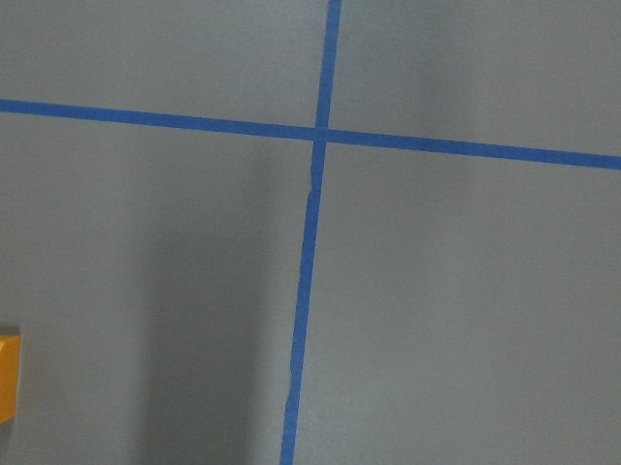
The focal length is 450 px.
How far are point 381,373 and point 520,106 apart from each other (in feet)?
0.76

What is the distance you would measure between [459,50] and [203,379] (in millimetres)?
321

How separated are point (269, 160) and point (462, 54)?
170 mm

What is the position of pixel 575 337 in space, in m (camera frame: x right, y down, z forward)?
(0.202, 0.082, 0.342)

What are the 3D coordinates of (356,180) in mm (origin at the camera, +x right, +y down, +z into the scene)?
(35, -39, 346)

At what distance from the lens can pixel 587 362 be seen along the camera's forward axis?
0.34 m

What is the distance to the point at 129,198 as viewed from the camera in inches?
13.75

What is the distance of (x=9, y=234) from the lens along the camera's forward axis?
350 millimetres

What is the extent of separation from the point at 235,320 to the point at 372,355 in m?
0.11

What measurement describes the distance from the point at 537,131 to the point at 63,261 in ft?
1.25

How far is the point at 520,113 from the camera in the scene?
34.5 cm

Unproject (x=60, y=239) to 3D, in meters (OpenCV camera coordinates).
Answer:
(-0.196, 0.007, 0.350)

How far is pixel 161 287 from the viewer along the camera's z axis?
1.140 ft

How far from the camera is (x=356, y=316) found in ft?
1.13

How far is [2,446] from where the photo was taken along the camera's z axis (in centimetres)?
34.7

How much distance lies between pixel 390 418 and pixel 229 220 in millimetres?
196

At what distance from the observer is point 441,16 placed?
1.137 feet

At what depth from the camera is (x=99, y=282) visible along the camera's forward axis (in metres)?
0.35
